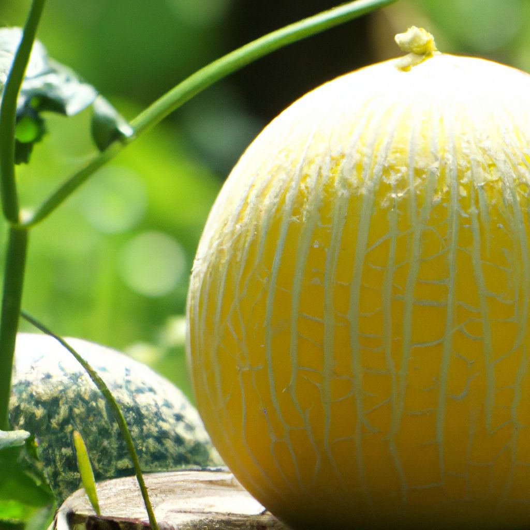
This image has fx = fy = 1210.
<question>From this vantage point, how far off is the green leaf at (x=108, y=124) in inches?</question>
<answer>19.1 inches</answer>
<question>does the green speckled melon at (x=89, y=413) sit closer to the lens than the green plant stalk at (x=86, y=471) does
Reply YES or NO.</question>
<answer>NO</answer>
<question>Is the point at (x=448, y=223) nearer the camera than the point at (x=129, y=384), or is it the reverse?</question>
<answer>the point at (x=448, y=223)</answer>
